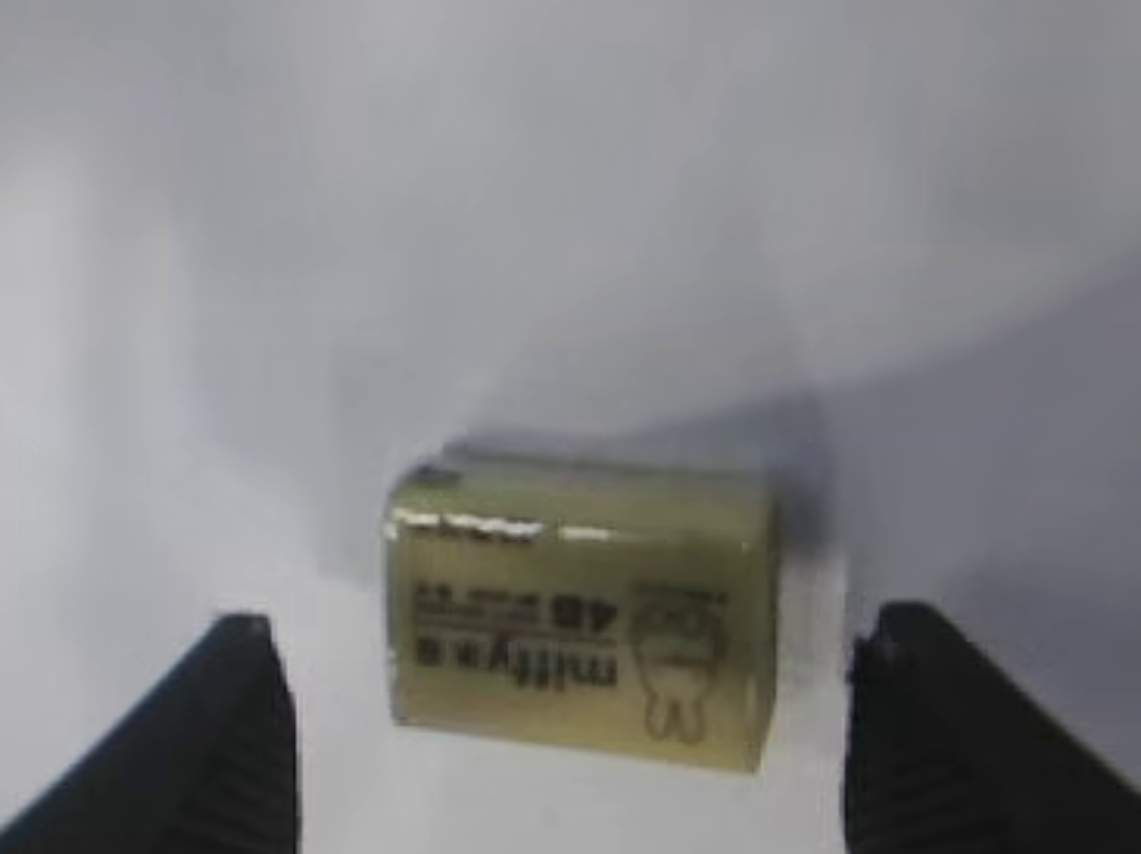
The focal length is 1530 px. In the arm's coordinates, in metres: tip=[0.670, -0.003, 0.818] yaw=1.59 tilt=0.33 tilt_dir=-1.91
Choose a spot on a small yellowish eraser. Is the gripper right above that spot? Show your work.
Small yellowish eraser: pixel (587, 615)
Going straight down, the gripper lands at: (558, 653)
Error right in the image ≈ 0.004 m
Error up in the image ≈ 0.008 m
Image right, in the arm's axes = (cos(yaw), sin(yaw)) = (cos(1.59), sin(1.59)) = (-0.019, 1.000)
Image up, in the arm's axes = (-sin(yaw), cos(yaw)) = (-1.000, -0.019)
Move = error right × image right + error up × image up = 0.004 × (-0.019, 1.000) + 0.008 × (-1.000, -0.019) = (-0.008, 0.004) m
Target = tip + move = (0.670, -0.003) + (-0.008, 0.004) = (0.662, 0.001) m
Length of the move = √((-0.008)² + 0.004²) = 0.009 m
Lined up (within 0.02 m)? 0.009 < 0.02, so yes
